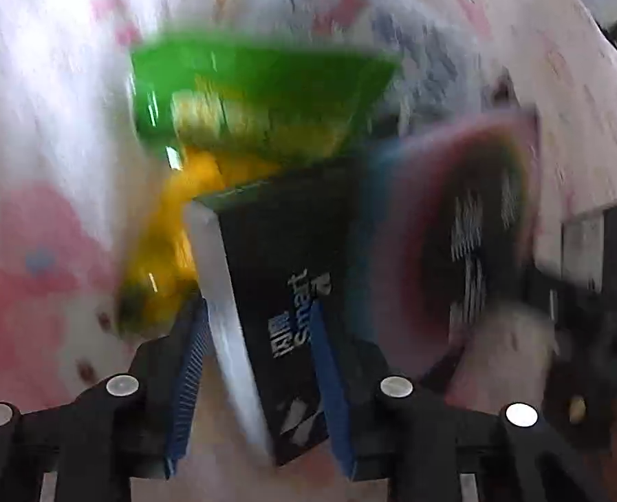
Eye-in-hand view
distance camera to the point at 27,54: 10.4 cm
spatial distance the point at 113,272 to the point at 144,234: 1.6 cm
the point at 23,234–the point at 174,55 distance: 7.0 cm
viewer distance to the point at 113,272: 11.7 cm
